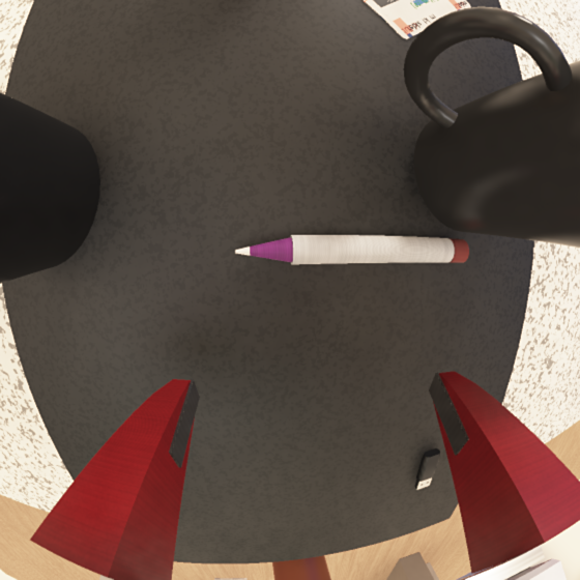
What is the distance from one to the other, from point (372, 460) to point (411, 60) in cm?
21.7

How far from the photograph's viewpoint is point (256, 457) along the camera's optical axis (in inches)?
6.15

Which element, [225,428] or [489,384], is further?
[489,384]

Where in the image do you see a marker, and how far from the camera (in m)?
(361, 250), 0.123 m

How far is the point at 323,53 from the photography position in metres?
0.111

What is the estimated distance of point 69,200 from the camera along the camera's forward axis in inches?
3.51

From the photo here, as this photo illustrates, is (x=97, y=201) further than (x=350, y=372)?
No

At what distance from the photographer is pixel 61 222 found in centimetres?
8.8

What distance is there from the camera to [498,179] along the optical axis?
0.261 feet

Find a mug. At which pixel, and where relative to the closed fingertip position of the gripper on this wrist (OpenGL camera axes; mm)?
(500,136), offset (59, 92, 43)

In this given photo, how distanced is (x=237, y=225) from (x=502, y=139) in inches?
4.35

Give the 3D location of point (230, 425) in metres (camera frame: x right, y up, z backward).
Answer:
(-0.033, -0.074, -0.148)

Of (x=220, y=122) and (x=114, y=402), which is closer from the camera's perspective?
(x=220, y=122)

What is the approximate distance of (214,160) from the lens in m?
0.118

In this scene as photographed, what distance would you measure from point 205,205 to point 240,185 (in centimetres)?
1.8

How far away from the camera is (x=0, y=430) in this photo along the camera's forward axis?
13.0 centimetres

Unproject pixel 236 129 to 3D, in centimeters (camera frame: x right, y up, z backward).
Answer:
(-2.4, 7.1, -11.6)

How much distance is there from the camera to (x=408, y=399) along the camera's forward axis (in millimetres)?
162

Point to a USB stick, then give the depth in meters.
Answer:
(427,468), 0.173 meters

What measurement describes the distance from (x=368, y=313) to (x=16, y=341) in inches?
8.03
